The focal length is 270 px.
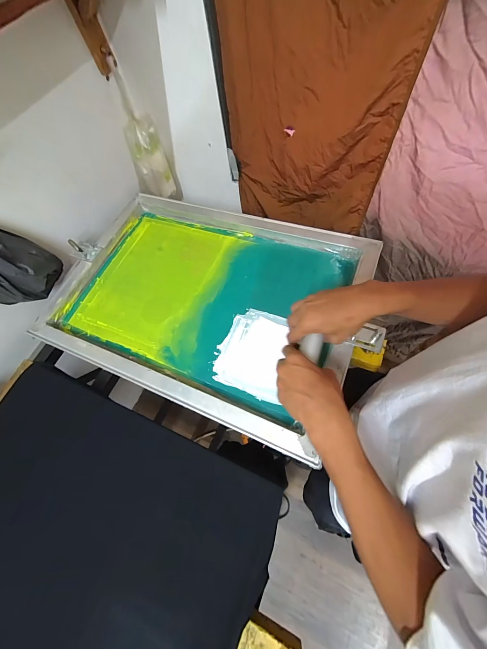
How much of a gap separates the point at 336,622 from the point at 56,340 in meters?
1.33

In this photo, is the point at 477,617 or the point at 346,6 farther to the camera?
the point at 346,6

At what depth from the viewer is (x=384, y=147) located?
0.61 metres

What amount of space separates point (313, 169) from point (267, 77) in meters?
0.22

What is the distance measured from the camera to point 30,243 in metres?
0.61

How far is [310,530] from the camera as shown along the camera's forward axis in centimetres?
107.3

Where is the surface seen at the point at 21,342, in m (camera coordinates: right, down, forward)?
(-0.593, 0.049, 0.718)

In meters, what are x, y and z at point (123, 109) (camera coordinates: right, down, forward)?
(-0.349, -0.627, 0.784)

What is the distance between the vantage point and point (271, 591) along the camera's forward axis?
3.304ft

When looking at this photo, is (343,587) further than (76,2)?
Yes

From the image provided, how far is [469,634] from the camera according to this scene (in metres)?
0.18

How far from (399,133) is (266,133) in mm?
316

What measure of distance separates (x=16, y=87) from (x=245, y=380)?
2.600 ft

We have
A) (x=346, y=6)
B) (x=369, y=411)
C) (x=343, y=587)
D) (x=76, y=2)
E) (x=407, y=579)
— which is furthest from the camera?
(x=343, y=587)

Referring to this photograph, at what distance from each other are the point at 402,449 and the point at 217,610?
366 mm

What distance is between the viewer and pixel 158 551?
1.464 ft

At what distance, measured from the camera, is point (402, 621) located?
235mm

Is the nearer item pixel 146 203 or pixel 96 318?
pixel 96 318

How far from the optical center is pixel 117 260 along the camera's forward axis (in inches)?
27.35

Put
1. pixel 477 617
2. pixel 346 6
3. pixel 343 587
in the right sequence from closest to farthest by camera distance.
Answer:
pixel 477 617 < pixel 346 6 < pixel 343 587

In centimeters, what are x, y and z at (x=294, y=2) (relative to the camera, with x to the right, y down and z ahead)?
(9.2, -58.6, 48.9)

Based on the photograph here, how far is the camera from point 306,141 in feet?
2.19

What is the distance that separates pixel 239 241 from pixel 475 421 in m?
0.57
